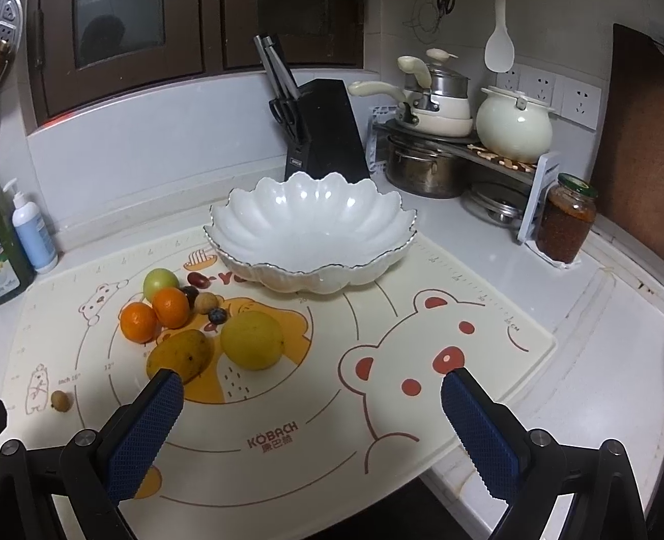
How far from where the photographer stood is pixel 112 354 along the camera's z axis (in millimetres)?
287

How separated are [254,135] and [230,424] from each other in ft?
1.791

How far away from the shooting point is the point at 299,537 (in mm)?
167

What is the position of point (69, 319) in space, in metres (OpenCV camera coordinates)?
(-0.365, 0.067, 0.322)

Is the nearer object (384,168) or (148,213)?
(148,213)

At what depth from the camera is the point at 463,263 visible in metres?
0.452

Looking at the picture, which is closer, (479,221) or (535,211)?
(535,211)

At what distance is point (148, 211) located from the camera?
0.532m

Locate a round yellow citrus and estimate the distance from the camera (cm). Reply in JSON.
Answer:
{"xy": [252, 339], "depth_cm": 27.2}

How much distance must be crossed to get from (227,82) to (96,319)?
47.2 cm

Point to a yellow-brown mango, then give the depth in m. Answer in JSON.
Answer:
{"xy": [179, 355], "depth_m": 0.260}

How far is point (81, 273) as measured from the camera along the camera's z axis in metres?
0.404

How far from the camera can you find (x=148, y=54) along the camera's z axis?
428mm

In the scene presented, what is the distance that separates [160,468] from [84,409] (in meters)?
0.116

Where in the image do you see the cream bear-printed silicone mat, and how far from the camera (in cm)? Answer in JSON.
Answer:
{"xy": [409, 437], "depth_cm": 23.8}

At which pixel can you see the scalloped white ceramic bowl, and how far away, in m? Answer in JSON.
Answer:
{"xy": [310, 233], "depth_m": 0.497}

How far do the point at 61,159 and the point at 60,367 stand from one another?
0.382m

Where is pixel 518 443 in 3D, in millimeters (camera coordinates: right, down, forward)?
(51, 45, 63)

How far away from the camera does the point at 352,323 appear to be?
348 mm

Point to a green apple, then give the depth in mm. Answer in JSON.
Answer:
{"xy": [162, 284], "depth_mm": 338}

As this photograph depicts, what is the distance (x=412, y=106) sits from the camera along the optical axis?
1.858 ft

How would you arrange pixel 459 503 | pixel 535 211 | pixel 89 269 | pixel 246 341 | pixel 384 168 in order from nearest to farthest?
pixel 459 503
pixel 246 341
pixel 89 269
pixel 535 211
pixel 384 168
